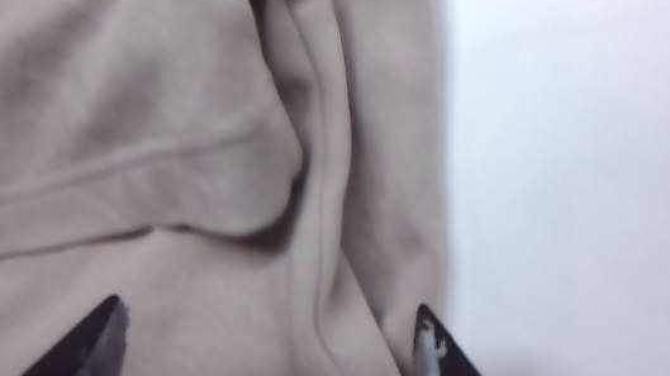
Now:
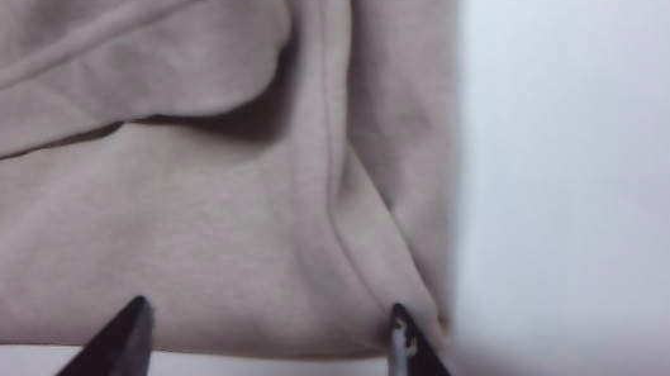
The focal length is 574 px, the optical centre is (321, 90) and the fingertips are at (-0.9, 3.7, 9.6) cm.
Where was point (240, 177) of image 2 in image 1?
[251, 283]
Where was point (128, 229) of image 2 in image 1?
[152, 324]
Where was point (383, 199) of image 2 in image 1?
[372, 311]
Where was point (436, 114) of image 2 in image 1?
[428, 237]
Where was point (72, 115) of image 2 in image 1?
[110, 218]
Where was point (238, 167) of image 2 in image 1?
[251, 274]
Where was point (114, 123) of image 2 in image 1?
[146, 227]
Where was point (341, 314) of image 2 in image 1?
out of view
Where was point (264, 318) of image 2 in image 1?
out of view
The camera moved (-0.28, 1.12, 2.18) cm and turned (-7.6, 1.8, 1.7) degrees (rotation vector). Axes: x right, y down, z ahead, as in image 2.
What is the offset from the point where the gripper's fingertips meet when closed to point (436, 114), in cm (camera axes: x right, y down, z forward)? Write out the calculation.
Same point in image 1: (428, 237)
Lens distortion: small
Without the rotation = (428, 237) rotated by (7.6, -1.8, -1.7) degrees = (410, 155)
Shift in y = 155 - 114 = 41 px
Pixels from centre = 155 - 90 = 65 px
Depth = (focal length × move down - pixels from centre × move ahead) / shift = (574 × 1.12 - 65 × 2.18) / 41 = (642.88 - 141.7) / 41 = 501.18 / 41 = 12.2 cm
Right of the camera = (x - centre x) × depth / focal length = (436 - 321) × 12.2 / 574 = 2.4 cm
Down from the camera = (y - centre y) × depth / focal length = (114 - 90) × 12.2 / 574 = 0.5 cm
From the fingertips = (right, down, depth) - fingertips = (2.4, 0.5, 12.2) - (-0.9, 3.7, 9.6) = (3.3, -3.2, 2.6) cm
Would the fingertips close on that exact spot? no
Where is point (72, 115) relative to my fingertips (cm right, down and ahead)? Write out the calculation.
Same point in image 1: (110, 218)
Lens distortion: small
Without the rotation = (110, 218) rotated by (7.6, -1.8, -1.7) degrees = (97, 147)
Shift in y = 147 - 115 = 32 px
Pixels from centre = 147 - 90 = 57 px
Depth = (focal length × move down - pixels from centre × move ahead) / shift = (574 × 1.12 - 57 × 2.18) / 32 = (642.88 - 124.26) / 32 = 518.62 / 32 = 16.2 cm
Right of the camera = (x - centre x) × depth / focal length = (72 - 321) × 16.2 / 574 = -7.0 cm
Down from the camera = (y - centre y) × depth / focal length = (115 - 90) × 16.2 / 574 = 0.7 cm
From the fingertips = (right, down, depth) - fingertips = (-7.0, 0.7, 16.2) - (-0.9, 3.7, 9.6) = (-6.1, -3.0, 6.6) cm
Would the fingertips close on that exact spot? no
